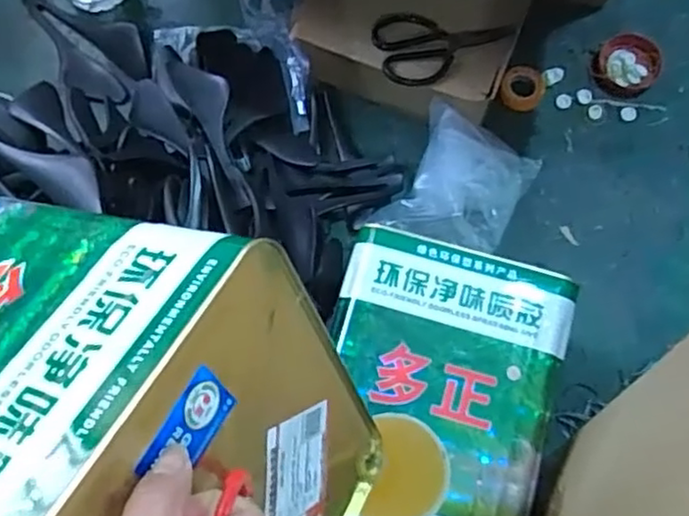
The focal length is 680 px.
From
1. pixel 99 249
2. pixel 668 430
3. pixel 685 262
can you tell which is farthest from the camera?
pixel 685 262

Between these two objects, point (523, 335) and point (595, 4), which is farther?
point (595, 4)

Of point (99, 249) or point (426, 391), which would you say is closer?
point (99, 249)

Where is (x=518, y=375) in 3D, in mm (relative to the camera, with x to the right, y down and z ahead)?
(168, 114, 659)

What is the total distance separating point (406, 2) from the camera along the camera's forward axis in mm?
892

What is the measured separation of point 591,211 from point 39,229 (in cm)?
74.8

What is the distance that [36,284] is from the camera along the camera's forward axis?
1.192 ft

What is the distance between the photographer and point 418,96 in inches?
35.54

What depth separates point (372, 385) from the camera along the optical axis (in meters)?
0.66

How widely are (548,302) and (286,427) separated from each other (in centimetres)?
38.4

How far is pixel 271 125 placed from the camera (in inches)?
38.13

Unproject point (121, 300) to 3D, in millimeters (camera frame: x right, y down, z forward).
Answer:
(-108, 20, 331)

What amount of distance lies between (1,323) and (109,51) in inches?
32.55

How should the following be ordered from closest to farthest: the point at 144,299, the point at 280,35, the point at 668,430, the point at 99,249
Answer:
the point at 144,299 → the point at 99,249 → the point at 668,430 → the point at 280,35

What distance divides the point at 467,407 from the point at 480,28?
1.639 ft

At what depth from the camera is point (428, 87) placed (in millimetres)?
866

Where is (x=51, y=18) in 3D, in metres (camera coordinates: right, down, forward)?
(-0.460, -0.376, 1.073)

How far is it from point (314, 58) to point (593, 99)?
399mm

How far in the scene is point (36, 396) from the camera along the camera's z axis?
0.991ft

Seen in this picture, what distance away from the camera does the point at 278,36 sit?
100.6 centimetres

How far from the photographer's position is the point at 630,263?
915 millimetres

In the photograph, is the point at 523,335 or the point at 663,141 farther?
the point at 663,141

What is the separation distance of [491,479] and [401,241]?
24.6 cm
